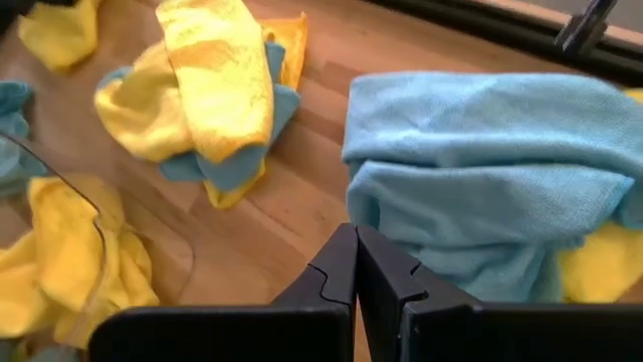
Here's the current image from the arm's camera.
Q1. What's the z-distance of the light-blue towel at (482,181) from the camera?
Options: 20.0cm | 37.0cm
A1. 20.0cm

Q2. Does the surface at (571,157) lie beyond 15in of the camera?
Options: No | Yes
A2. No

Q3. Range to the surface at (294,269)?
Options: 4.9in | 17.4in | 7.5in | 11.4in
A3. 11.4in

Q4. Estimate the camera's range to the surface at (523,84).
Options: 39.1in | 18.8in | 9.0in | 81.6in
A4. 9.0in

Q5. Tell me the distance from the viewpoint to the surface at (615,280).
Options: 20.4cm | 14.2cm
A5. 20.4cm

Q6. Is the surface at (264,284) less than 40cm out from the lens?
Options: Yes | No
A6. Yes

